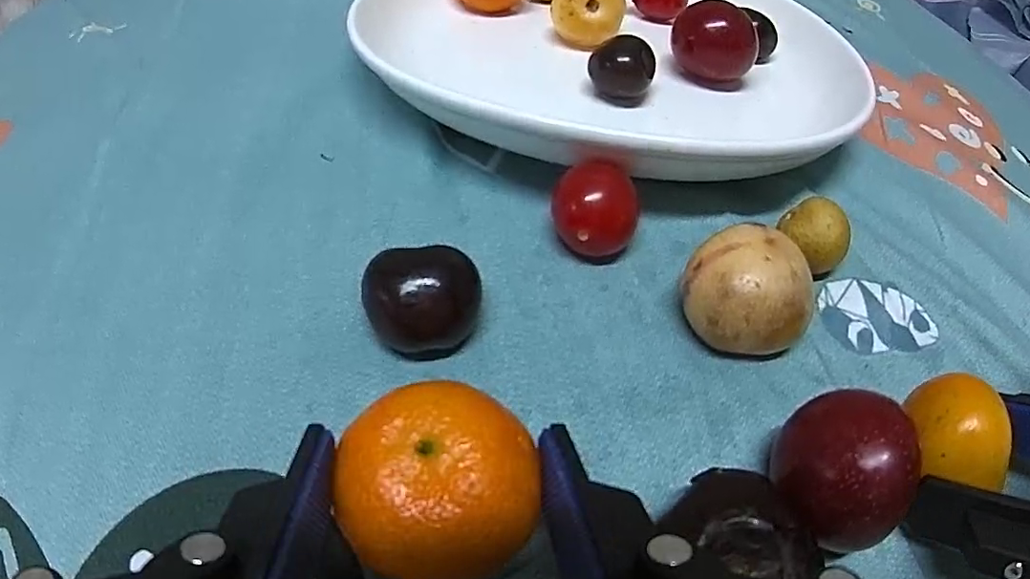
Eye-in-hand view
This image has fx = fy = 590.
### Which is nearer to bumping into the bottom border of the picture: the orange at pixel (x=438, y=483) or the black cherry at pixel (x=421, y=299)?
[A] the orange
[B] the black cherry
[A] the orange

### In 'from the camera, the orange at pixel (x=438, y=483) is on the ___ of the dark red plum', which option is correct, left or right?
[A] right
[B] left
[B] left

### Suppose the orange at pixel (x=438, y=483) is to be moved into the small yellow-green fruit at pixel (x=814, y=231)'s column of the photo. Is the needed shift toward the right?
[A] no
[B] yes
[B] yes

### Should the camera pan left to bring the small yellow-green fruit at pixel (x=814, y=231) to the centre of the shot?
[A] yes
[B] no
[B] no

